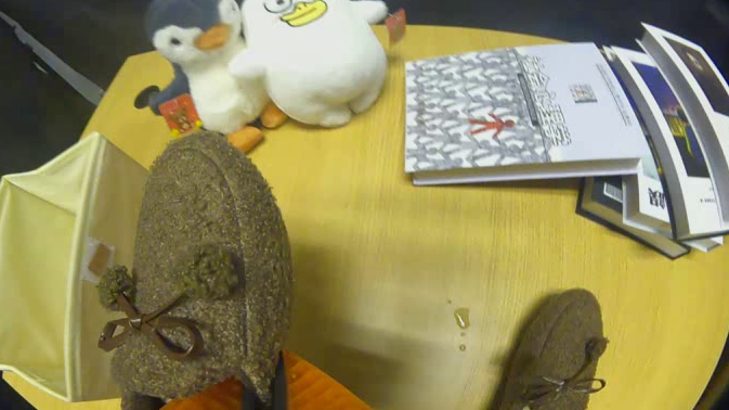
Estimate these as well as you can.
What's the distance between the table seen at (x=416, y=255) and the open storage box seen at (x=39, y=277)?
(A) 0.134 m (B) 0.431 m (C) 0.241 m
(B)
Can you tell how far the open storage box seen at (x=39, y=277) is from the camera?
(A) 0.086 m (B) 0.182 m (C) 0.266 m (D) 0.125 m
(C)
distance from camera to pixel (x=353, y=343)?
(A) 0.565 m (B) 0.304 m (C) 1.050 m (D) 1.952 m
(B)
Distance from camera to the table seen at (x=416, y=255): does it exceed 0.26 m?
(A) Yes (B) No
(A)
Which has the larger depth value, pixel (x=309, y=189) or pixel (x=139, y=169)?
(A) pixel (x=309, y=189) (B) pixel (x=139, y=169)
(A)
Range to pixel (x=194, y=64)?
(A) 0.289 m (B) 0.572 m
(A)
